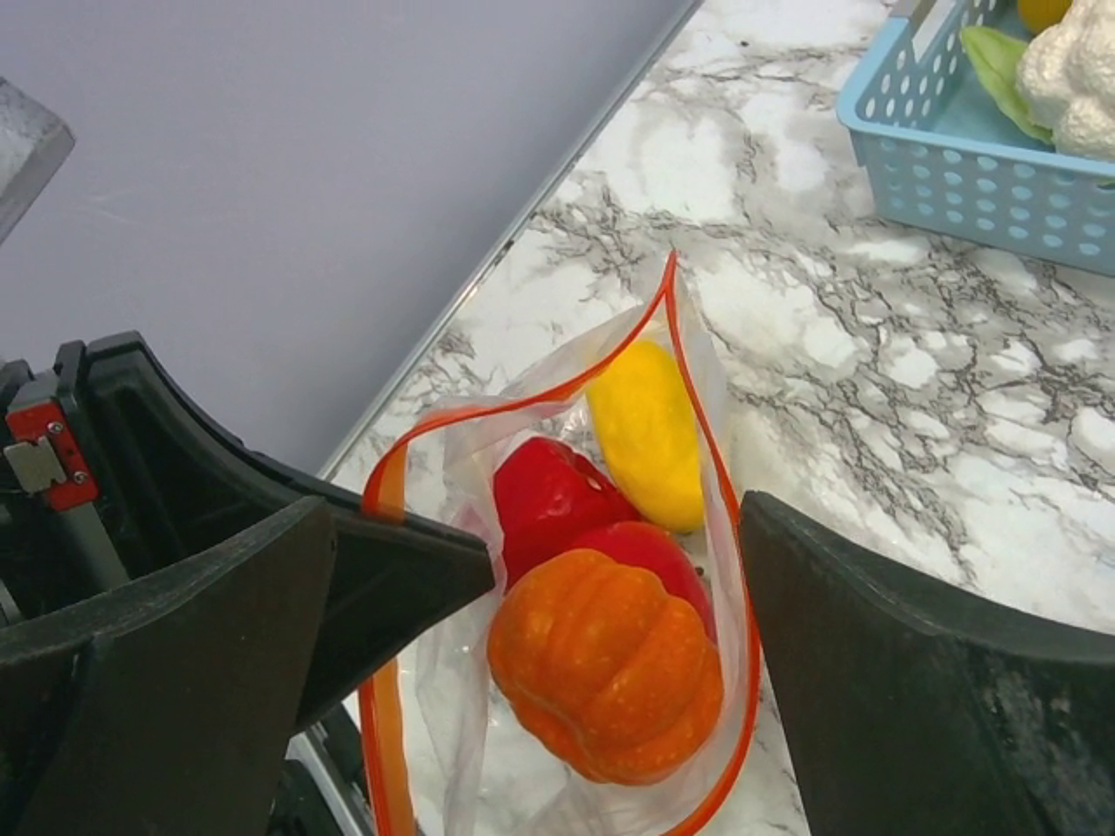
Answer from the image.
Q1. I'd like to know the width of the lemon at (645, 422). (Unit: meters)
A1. Maybe 0.049 meters.

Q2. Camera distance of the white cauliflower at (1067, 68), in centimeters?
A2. About 30.1 centimeters.

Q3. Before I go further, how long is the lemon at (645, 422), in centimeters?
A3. It measures roughly 9.8 centimeters.

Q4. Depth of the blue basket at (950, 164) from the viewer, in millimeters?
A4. Estimated at 302 millimeters.

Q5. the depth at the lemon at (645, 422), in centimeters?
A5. About 34.2 centimeters from the camera.

